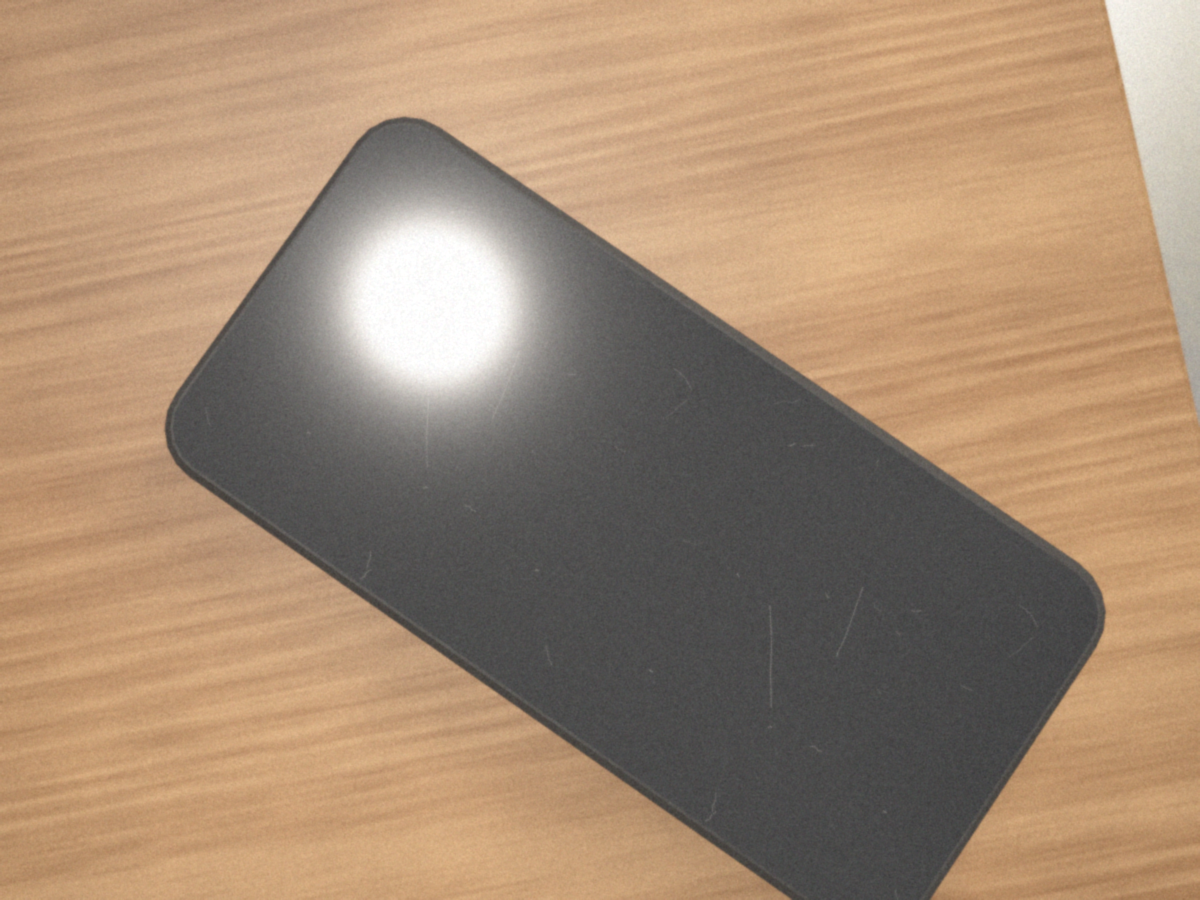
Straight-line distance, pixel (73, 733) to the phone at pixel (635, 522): 10.2 cm.
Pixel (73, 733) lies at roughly 20.8 cm from the camera.
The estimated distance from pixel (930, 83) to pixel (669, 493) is 8.7 cm.
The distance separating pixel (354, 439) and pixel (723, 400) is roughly 6.2 cm.
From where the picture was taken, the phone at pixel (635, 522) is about 20.2 cm away.
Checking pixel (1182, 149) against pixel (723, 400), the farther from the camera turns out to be pixel (1182, 149).
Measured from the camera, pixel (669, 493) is 20.3 cm away.
